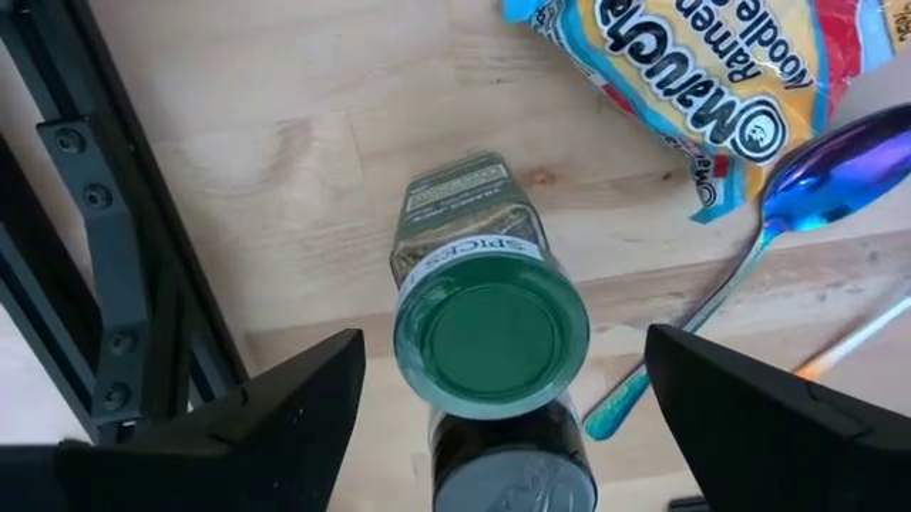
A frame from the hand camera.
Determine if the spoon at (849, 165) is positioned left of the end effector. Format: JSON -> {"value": false}
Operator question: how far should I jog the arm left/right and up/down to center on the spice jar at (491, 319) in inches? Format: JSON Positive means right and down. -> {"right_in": -0.1, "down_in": -0.3}
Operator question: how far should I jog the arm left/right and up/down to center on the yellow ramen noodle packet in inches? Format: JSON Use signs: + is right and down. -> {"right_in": 2.8, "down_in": -2.5}
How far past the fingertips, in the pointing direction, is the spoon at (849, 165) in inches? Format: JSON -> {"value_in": 3.1}
